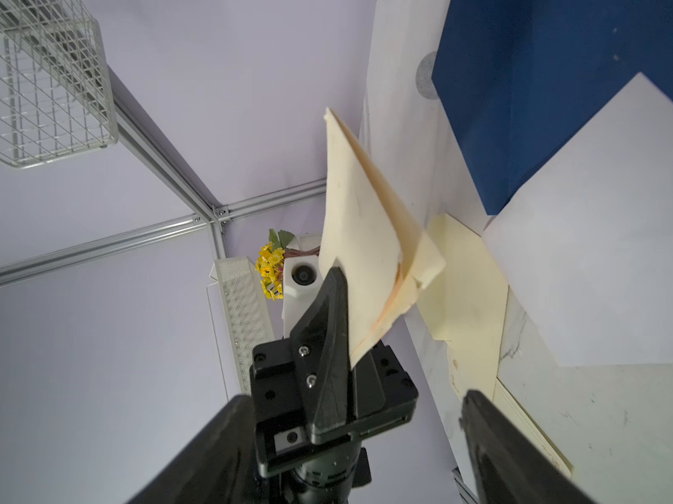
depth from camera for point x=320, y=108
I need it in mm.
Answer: approximately 541 millimetres
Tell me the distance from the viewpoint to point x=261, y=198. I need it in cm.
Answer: approximately 77.4 centimetres
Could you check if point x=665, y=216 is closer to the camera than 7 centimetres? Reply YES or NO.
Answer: NO
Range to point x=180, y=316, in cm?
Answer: approximately 71.9 centimetres
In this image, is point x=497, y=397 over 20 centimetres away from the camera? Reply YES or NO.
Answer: YES
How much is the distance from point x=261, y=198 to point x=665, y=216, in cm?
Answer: approximately 74.8 centimetres
